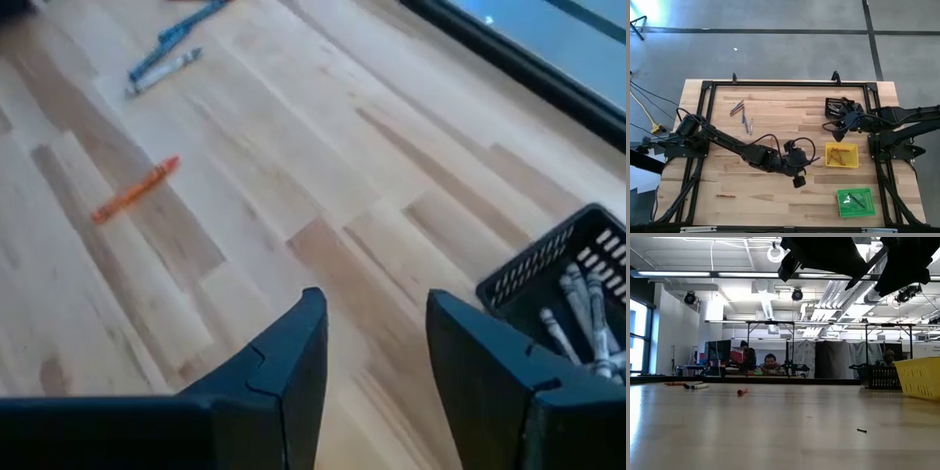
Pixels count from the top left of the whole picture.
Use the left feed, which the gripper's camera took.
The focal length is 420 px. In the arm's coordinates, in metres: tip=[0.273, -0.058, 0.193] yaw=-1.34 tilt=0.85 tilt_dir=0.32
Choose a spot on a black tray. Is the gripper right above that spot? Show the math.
Black tray: at (622, 313)
Spot straight below the gripper: (388, 400)
Gap right in the image: about 0.171 m
Gap up in the image: about 0.056 m
Image right, in the arm's axes = (cos(yaw), sin(yaw)) = (cos(-1.34), sin(-1.34)) = (0.229, -0.973)
Image up, in the arm's axes = (-sin(yaw), cos(yaw)) = (0.973, 0.229)
Move = gap right * image right + gap up * image up = 0.171 * (0.229, -0.973) + 0.056 * (0.973, 0.229) = (0.094, -0.154) m
New position = tip + move = (0.273, -0.058) + (0.094, -0.154) = (0.367, -0.212) m
Distance to move = sqrt(0.094^2 + (-0.154)^2) = 0.180 m
Lined up (within 0.02 m)? 0.180 >= 0.02, so no
